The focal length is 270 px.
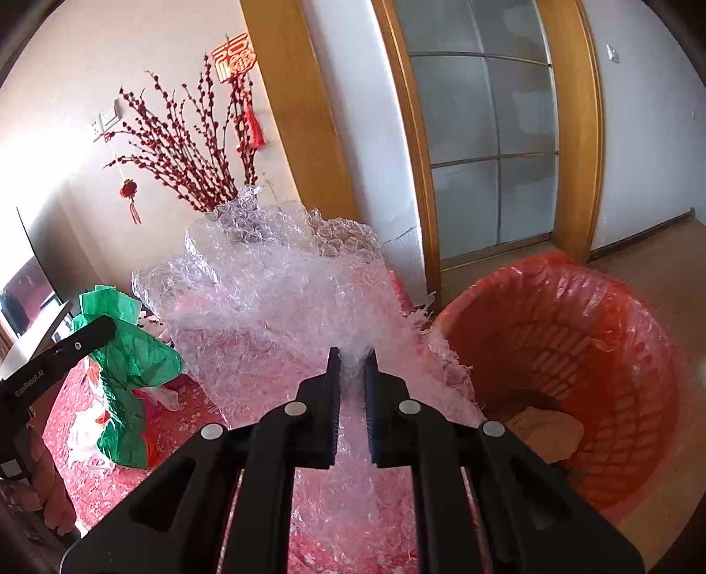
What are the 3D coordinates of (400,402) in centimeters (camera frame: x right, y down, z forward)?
(1.6, 3.7, 8.1)

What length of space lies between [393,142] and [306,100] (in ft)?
0.938

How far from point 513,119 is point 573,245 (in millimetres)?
763

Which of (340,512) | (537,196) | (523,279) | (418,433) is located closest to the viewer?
(418,433)

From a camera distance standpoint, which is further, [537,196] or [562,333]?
[537,196]

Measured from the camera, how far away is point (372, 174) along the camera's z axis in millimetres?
791

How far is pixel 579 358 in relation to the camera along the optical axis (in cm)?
26.2

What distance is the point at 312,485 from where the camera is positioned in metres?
0.100

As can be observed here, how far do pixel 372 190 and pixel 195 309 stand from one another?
30.92 inches

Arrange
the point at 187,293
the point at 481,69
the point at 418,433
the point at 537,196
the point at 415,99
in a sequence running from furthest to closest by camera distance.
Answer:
the point at 537,196 > the point at 481,69 > the point at 415,99 > the point at 187,293 > the point at 418,433

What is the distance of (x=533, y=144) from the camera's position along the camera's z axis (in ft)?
3.335

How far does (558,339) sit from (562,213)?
4.461ft

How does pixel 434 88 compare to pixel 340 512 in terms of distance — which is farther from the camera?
pixel 434 88

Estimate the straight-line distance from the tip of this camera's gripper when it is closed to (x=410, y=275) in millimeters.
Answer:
926

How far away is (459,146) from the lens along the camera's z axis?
3.384ft

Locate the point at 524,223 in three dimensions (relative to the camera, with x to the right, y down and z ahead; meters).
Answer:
(0.974, -0.360, 1.290)

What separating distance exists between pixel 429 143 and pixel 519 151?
505 mm

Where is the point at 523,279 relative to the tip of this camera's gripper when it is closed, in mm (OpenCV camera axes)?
(188, -45, 129)

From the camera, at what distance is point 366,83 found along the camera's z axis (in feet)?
2.027

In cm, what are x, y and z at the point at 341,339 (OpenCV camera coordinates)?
(-0.5, 2.2, 11.6)

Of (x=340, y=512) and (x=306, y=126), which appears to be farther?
(x=306, y=126)

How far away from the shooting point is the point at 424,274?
1.029m

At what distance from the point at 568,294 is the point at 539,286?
0.143 feet

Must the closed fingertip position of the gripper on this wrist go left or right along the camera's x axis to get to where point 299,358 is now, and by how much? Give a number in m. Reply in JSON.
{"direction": "left", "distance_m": 0.025}

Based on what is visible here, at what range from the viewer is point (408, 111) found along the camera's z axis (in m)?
0.664

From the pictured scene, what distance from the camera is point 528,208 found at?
4.045ft

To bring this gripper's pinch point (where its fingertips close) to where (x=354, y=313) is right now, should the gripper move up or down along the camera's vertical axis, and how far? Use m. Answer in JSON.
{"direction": "up", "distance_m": 0.025}
